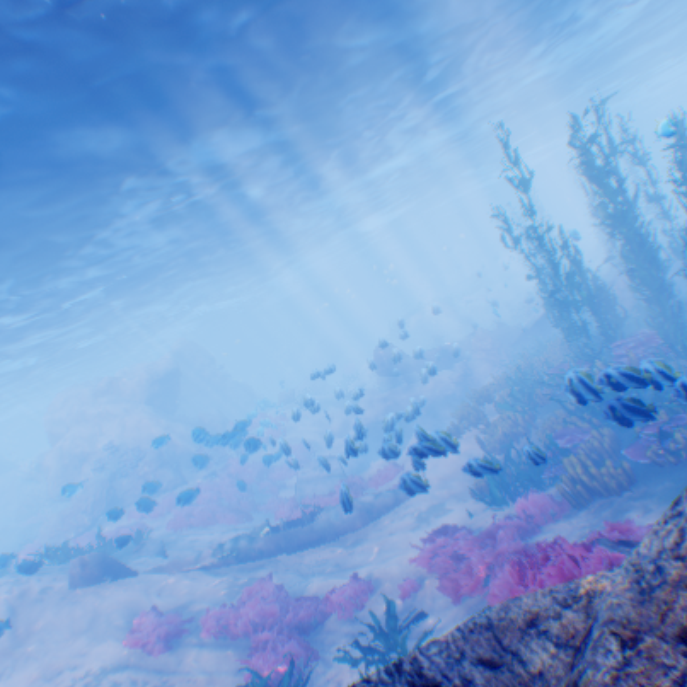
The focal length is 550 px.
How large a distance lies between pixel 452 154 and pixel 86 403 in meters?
29.8

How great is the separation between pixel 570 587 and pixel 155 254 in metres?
26.8

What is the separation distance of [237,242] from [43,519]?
22.0 meters

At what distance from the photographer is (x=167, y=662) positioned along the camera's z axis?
37.9 feet

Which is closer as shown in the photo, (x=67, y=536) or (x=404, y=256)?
(x=67, y=536)

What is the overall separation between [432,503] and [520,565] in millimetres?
8755

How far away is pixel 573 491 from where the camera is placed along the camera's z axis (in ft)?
36.2

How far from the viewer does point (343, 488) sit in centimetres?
1095

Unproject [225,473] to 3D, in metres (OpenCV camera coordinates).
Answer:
(-5.77, 6.31, 25.95)

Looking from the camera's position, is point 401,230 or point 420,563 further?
point 401,230

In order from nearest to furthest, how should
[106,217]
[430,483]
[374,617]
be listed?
1. [374,617]
2. [430,483]
3. [106,217]

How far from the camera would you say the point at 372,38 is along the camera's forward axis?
16468 millimetres

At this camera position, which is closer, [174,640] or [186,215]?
[174,640]

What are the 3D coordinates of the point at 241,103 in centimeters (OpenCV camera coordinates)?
(-310, -711, 1623)

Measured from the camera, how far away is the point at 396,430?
1188cm

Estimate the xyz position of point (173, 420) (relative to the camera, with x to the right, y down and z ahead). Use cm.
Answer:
(-1029, 464, 3195)

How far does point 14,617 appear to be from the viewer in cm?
1414

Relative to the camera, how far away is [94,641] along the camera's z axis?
1268 cm

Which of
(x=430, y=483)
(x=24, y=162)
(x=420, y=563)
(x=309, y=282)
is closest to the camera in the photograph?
(x=420, y=563)

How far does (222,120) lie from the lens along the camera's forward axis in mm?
16681

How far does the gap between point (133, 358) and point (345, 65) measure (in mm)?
55757

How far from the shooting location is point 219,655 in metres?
11.5

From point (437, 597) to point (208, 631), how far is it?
17.6 feet
